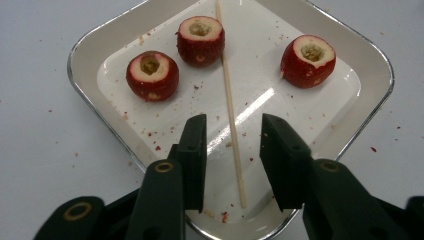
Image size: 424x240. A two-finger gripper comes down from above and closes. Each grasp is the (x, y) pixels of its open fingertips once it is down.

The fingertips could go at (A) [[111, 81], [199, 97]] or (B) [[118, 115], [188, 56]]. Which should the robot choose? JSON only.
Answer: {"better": "A", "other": "blocked"}

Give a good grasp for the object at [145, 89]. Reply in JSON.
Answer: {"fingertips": [[155, 48], [156, 126]]}

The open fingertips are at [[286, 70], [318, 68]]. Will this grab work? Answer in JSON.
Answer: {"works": false, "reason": "too_narrow"}

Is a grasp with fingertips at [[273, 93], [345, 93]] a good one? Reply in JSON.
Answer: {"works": false, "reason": "slips"}

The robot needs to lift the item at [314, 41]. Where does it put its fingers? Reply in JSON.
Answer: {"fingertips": [[266, 50], [342, 89]]}

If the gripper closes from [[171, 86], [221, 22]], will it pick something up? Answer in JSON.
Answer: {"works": false, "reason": "blocked"}

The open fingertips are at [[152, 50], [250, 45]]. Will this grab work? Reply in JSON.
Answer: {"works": true}

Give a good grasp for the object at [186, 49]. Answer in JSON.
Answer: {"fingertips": [[163, 23], [244, 81]]}

